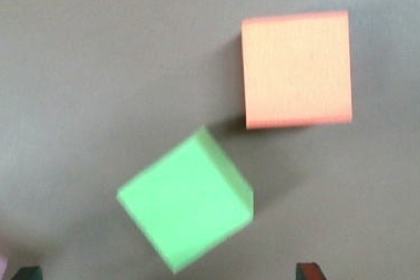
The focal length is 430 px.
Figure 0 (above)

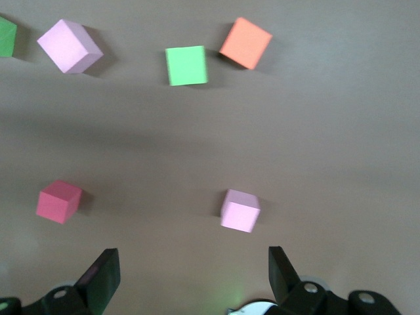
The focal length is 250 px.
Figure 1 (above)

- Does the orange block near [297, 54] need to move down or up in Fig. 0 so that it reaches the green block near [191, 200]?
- down
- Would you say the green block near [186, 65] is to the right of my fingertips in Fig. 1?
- nope
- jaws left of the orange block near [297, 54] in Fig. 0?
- yep
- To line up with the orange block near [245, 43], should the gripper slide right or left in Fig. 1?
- right
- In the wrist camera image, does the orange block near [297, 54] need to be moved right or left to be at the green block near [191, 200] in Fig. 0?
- left
